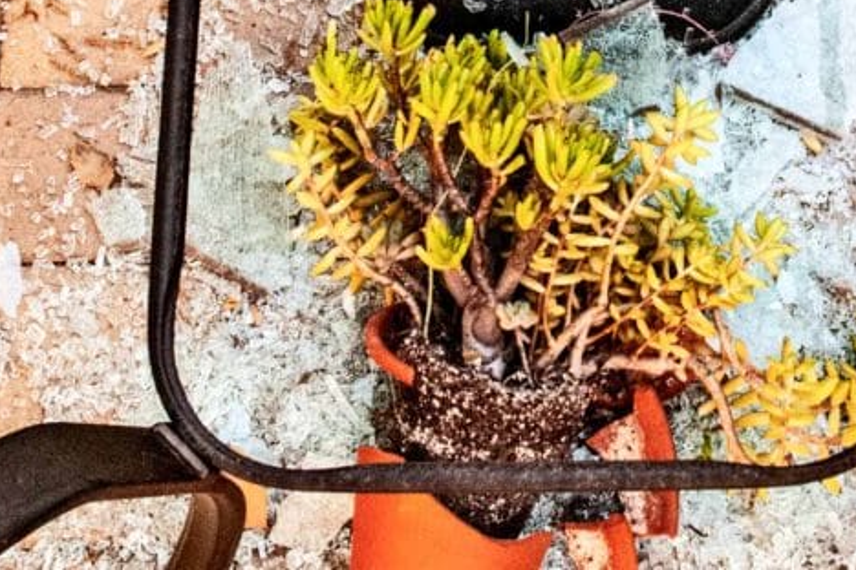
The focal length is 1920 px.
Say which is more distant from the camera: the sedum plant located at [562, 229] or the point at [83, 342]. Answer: the point at [83, 342]
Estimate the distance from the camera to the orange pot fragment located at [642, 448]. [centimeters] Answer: around 119.4 centimetres
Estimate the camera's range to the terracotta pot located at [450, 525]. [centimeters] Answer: around 114.6 centimetres
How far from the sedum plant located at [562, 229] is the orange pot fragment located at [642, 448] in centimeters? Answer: around 19.2 centimetres
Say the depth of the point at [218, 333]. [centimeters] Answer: around 129.6 centimetres
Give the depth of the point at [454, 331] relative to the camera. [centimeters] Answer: around 114.9 centimetres
